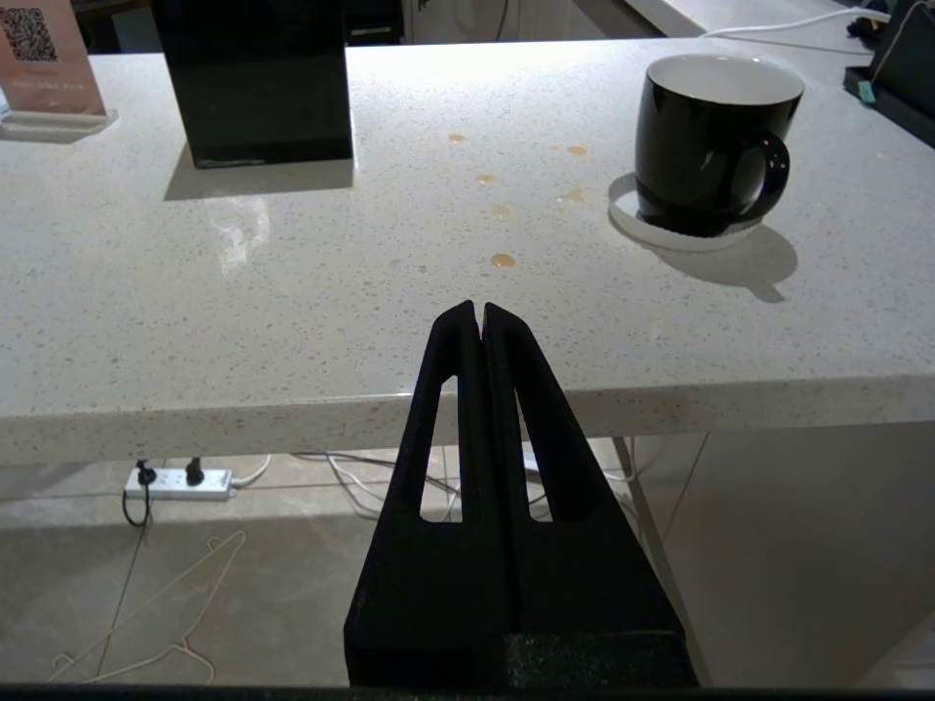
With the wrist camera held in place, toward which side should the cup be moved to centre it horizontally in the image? Left.
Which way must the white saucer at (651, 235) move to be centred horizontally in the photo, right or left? Left.
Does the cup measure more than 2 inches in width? Yes.
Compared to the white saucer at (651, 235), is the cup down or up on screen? Up.
